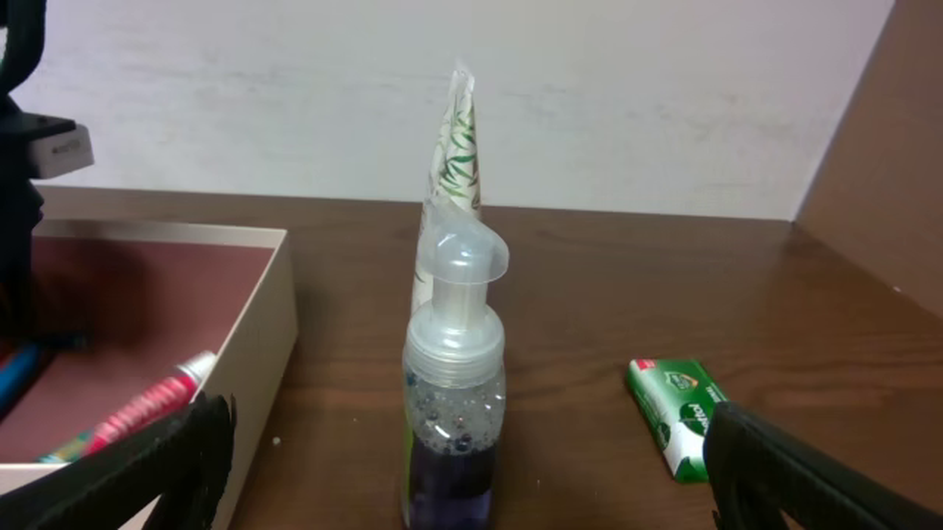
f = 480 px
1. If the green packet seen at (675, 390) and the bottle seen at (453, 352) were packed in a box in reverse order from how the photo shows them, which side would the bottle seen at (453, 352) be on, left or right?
right
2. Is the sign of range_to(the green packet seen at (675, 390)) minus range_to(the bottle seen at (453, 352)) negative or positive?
positive
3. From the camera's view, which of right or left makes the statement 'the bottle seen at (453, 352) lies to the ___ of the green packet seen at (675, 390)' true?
left
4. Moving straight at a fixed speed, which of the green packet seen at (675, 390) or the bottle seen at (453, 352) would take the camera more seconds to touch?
the green packet
